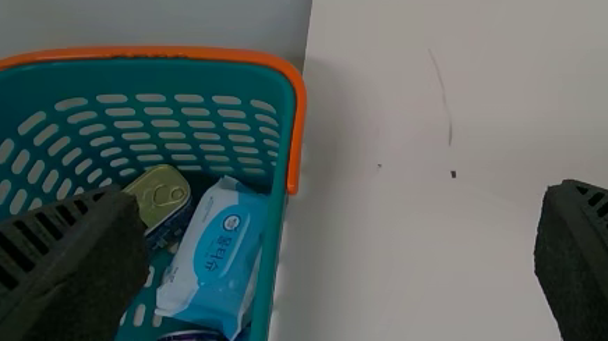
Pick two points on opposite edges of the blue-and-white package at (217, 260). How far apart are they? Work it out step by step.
Physical size ~ 13.7 cm
Edge pixels: (195, 322), (245, 185)
Size in the image = sqrt((245 - 195)**2 + (322 - 185)**2) = 146 px
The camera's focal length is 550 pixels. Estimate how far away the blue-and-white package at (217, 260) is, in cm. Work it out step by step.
Distance from the camera = focal length * physical size / size in the image = 550 * 13.7 / 146 = 51.6 cm
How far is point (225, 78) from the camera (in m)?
0.45
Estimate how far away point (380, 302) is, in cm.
37.9
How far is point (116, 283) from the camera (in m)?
0.10
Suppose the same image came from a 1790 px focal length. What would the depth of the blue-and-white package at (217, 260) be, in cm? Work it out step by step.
Distance from the camera = focal length * physical size / size in the image = 1790 * 13.7 / 146 = 168.0 cm
